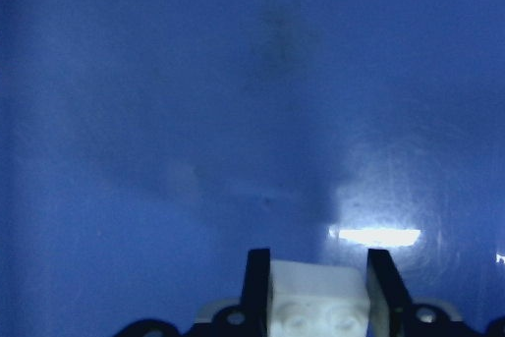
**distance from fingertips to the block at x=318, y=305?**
Approximately 2.2 cm

